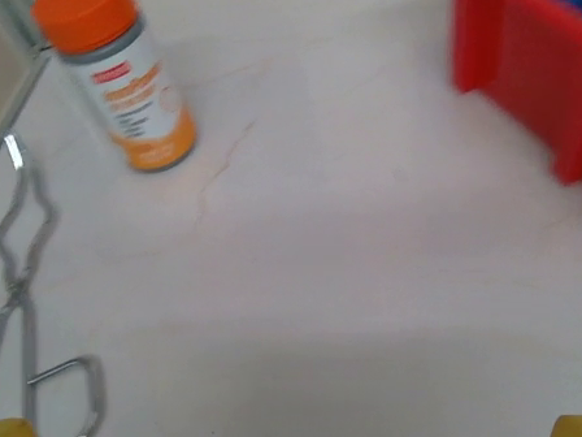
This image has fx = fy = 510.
Q: Could you check which is nearer to the camera, point (x=313, y=121) or point (x=155, y=291)?
A: point (x=155, y=291)
Q: Could you check which is nearer to the camera, point (x=472, y=254) or point (x=90, y=255)?
A: point (x=472, y=254)
Q: Could you check which is nearer to the camera, point (x=512, y=324) or point (x=65, y=203)?
A: point (x=512, y=324)
Q: I need the actual distance from point (x=512, y=324) to point (x=313, y=121), not the on-screen one. Give it in inches. Digits only.
A: 6.9
Q: Can you tell how far point (x=77, y=1) is from the camera? Give it in inches. Digits only.
A: 10.2
Q: What distance is there between point (x=90, y=255) and point (x=77, y=1)? Give it in inches. Digits only.
A: 5.3
